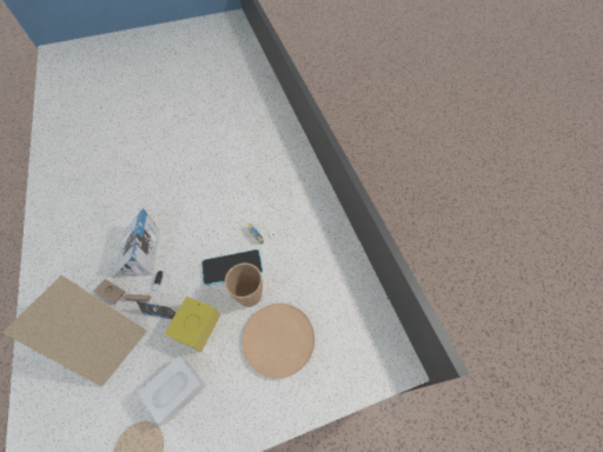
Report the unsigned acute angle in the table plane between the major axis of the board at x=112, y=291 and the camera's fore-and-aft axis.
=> ~61°
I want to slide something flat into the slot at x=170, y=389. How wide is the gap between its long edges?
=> ~39 mm
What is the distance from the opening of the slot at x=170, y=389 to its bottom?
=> ~15 mm
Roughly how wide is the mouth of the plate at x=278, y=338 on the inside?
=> ~166 mm
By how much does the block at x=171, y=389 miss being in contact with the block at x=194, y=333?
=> ~25 mm
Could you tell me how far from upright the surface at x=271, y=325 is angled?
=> ~90°
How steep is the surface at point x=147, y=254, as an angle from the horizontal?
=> ~90°
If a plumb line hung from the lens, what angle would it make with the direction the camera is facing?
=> ~31°
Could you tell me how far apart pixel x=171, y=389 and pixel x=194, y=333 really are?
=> ~117 mm
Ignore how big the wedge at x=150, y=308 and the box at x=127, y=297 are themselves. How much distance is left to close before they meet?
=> ~16 mm
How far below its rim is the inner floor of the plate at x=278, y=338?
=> ~10 mm
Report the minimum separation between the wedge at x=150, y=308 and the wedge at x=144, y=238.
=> ~86 mm
